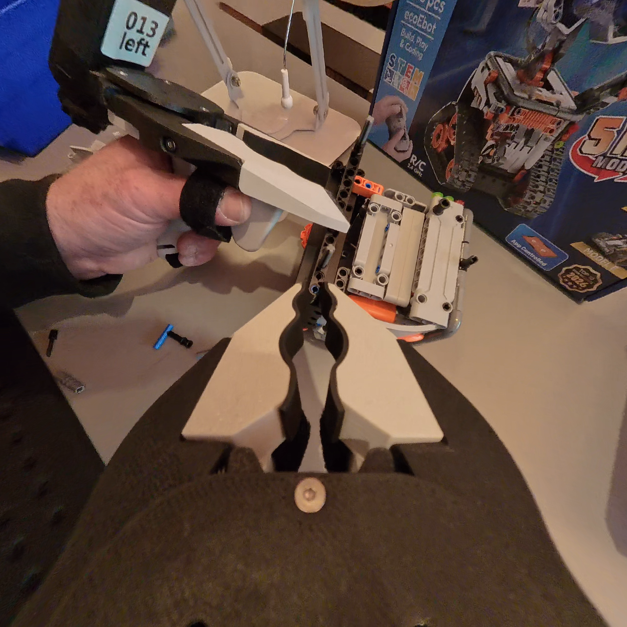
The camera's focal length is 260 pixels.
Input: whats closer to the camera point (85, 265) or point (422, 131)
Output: point (85, 265)
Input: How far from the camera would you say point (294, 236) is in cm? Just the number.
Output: 29
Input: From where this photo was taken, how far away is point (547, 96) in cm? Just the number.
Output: 20
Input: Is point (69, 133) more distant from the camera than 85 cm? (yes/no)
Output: No
